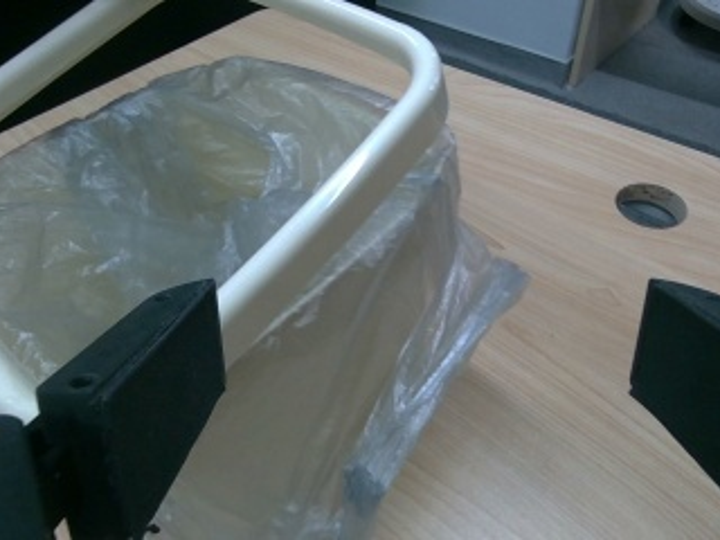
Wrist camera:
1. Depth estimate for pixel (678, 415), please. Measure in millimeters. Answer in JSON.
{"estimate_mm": 81}
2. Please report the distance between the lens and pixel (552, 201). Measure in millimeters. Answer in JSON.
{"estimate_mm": 366}
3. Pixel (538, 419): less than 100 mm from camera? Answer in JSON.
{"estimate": false}
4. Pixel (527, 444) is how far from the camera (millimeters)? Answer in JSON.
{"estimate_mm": 252}
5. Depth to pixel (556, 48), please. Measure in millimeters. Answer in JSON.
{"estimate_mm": 1452}
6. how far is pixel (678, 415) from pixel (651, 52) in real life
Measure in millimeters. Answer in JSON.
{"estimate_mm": 1897}
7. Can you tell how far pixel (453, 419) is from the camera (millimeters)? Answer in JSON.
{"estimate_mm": 266}
